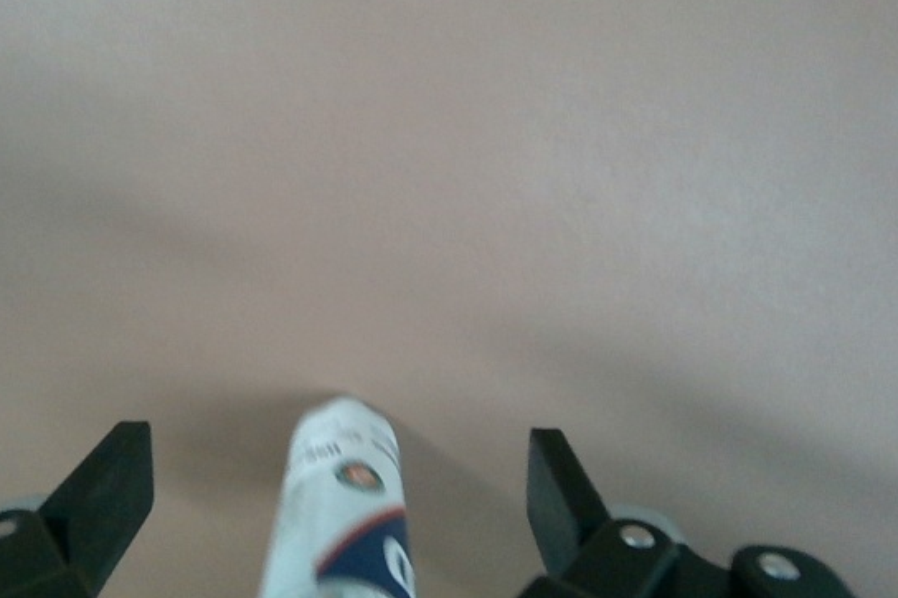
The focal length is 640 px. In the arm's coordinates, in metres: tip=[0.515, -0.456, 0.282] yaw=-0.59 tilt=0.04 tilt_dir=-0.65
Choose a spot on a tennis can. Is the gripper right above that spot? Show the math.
Tennis can: pixel (340, 512)
Spot straight below the gripper: (351, 273)
Offset right in the picture ≈ -0.007 m
Offset up in the picture ≈ -0.097 m
Picture right, in the arm's axes = (cos(yaw), sin(yaw)) = (cos(-0.59), sin(-0.59)) = (0.831, -0.556)
Picture up, in the arm's axes = (-sin(yaw), cos(yaw)) = (0.556, 0.831)
Move = offset right × picture right + offset up × picture up = -0.007 × (0.831, -0.556) + (-0.097) × (0.556, 0.831) = (-0.060, -0.077) m
Goal = tip + move = (0.515, -0.456) + (-0.060, -0.077) = (0.455, -0.533) m
Length of the move = √((-0.060)² + (-0.077)²) = 0.098 m
Lined up (within 0.02 m)? 0.098 ≥ 0.02, so no
